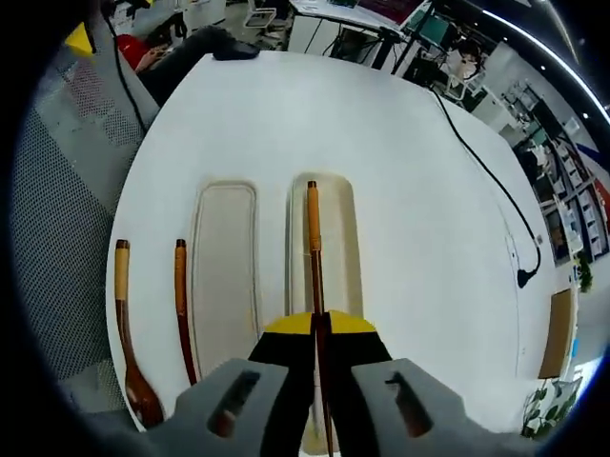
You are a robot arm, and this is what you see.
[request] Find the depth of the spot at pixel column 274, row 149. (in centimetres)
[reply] 19.9cm
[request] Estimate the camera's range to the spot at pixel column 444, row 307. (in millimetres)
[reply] 171mm
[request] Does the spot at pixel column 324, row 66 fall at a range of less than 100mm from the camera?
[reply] no
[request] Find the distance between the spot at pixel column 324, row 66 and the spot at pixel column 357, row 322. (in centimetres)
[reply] 43.3cm
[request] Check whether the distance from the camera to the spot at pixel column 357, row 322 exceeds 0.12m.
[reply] no
